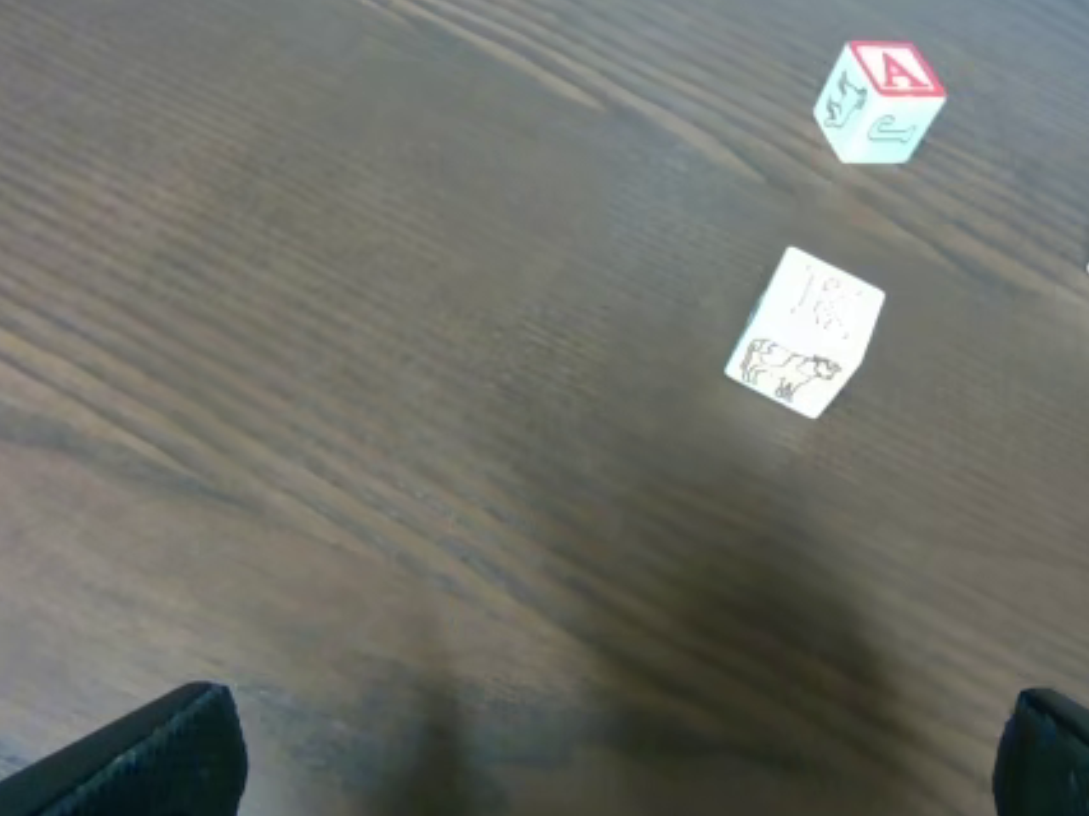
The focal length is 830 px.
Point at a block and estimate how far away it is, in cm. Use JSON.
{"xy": [802, 348], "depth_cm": 21.9}
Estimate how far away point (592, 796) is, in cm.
17.7
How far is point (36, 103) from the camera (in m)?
0.237
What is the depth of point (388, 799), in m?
0.168
